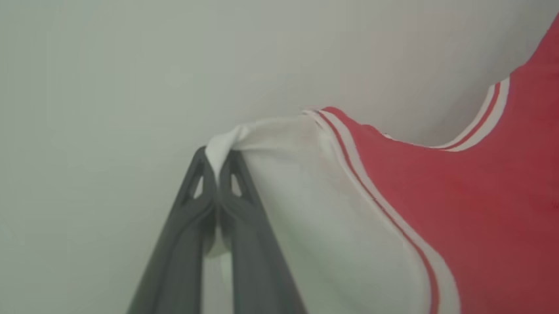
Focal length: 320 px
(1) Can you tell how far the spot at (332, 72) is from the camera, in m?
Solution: Roughly 0.256 metres.
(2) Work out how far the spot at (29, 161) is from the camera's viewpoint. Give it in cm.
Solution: Roughly 21.2 centimetres from the viewpoint.
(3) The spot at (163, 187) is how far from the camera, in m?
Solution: Close to 0.251 metres.
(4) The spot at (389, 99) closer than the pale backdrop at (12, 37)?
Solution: No.
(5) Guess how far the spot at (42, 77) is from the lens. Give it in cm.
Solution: It's roughly 19.3 centimetres from the lens.
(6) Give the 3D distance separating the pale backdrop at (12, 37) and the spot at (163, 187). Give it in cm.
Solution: Somewhere around 14.8 centimetres.
